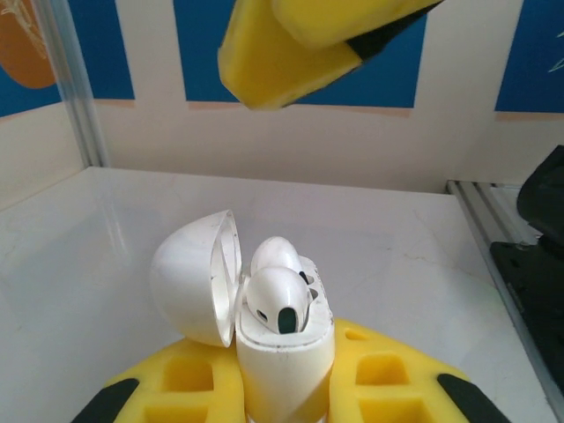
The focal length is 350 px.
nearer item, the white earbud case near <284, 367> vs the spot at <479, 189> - the white earbud case near <284, 367>
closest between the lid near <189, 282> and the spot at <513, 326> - the lid near <189, 282>
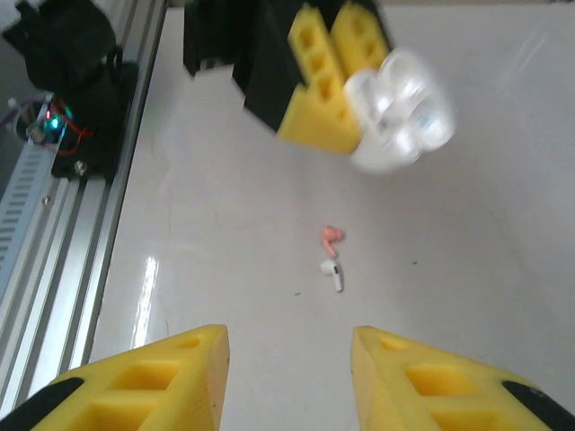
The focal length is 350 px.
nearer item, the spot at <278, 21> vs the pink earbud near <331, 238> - the spot at <278, 21>
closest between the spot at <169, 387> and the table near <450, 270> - the spot at <169, 387>
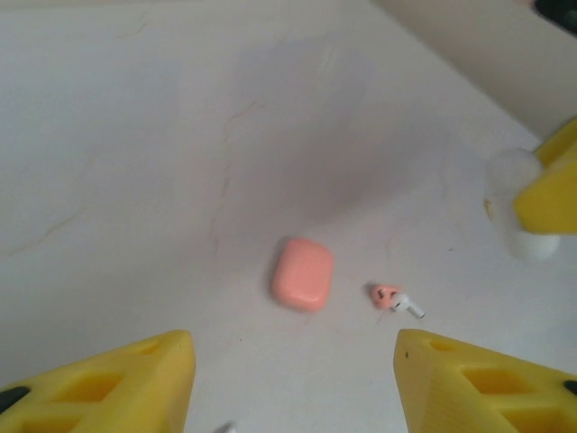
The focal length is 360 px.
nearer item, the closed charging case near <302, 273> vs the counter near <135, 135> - the closed charging case
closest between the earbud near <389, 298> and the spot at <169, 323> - the spot at <169, 323>
